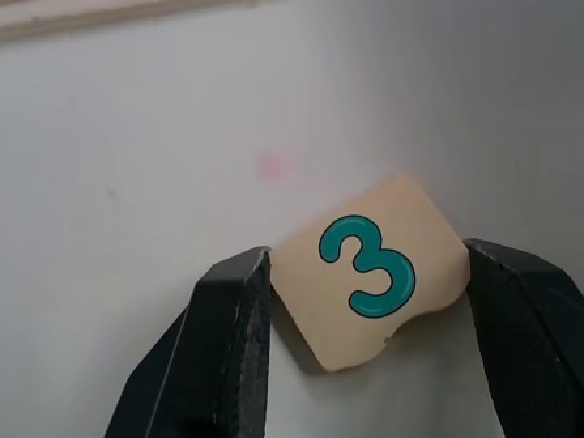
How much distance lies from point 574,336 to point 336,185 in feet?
0.19

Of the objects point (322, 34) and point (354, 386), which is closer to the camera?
point (354, 386)

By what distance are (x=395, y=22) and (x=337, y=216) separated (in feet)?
0.20

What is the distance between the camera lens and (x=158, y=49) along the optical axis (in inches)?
5.13

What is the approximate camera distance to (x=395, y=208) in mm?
107

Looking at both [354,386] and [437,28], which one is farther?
[437,28]

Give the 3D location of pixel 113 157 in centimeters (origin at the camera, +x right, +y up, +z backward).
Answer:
(-4.0, 1.4, -11.7)

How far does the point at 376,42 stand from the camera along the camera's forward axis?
0.13 metres

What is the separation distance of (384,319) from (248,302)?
3.4cm

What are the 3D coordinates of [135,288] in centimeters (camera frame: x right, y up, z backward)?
(-3.1, -1.4, -10.3)

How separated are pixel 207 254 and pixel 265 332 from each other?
2.6 cm

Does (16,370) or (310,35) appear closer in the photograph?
(16,370)

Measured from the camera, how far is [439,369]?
0.09 metres

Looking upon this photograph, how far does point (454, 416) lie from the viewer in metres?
0.09

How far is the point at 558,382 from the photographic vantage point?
0.06 metres

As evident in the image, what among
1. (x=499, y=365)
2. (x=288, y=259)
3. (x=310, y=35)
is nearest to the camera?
(x=499, y=365)

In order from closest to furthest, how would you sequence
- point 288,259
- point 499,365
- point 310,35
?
1. point 499,365
2. point 288,259
3. point 310,35

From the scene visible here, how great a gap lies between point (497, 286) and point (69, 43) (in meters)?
0.12

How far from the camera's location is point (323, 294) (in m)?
0.10

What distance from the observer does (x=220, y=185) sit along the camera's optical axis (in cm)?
11.2

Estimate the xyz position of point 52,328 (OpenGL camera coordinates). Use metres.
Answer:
(-0.045, -0.021, -0.100)

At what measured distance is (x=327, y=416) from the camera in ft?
0.30

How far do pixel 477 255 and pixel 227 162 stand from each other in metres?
0.06
